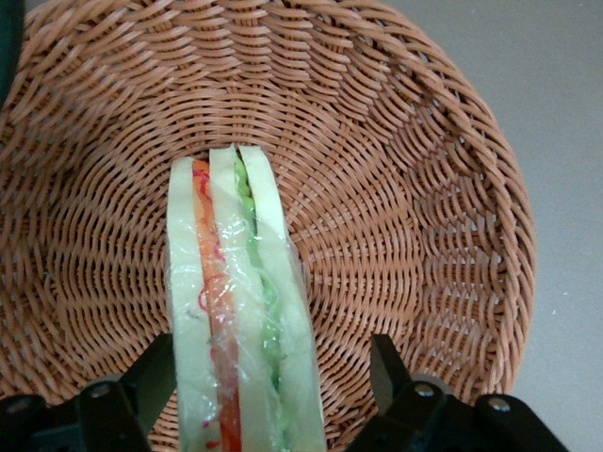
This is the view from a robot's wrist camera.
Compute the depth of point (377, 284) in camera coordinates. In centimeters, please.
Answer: 21.0 cm
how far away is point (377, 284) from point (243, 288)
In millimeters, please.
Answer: 99 mm
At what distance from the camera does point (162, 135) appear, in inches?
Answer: 7.9 in
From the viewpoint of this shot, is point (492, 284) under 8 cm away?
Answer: No
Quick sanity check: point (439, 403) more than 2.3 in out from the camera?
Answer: Yes
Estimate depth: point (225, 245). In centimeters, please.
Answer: 14.3 cm
